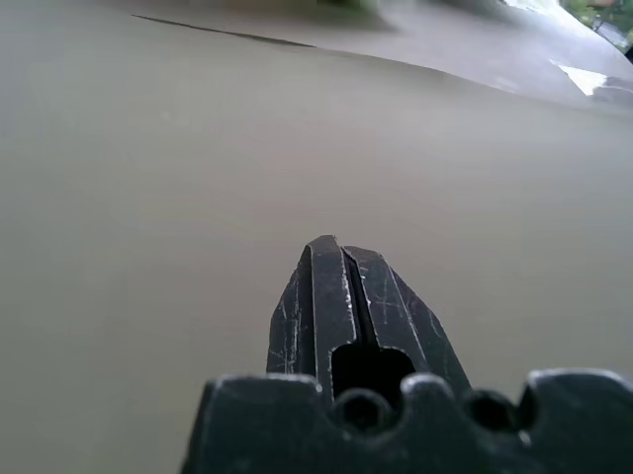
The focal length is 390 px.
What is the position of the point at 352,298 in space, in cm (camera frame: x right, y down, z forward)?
(0.7, 1.1, 7.1)

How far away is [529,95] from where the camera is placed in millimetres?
330

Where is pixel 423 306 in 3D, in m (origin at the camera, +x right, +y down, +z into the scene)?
(0.021, 0.013, 0.072)

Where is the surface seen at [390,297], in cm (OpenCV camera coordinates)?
(1.5, 1.1, 7.2)

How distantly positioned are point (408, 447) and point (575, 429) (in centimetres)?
2.2

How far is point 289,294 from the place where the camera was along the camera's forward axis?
2.96 inches

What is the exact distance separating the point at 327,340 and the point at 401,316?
0.015 metres

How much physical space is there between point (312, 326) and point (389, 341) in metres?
0.013

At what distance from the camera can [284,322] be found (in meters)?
0.070

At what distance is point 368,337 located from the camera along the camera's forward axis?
0.210ft

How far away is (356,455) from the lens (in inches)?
1.95

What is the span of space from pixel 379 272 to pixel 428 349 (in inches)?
0.75

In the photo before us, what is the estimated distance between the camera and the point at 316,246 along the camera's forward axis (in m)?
0.086

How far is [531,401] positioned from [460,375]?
0.010 metres

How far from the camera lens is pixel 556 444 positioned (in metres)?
0.049

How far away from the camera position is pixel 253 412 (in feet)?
0.177

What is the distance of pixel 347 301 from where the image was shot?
0.229ft
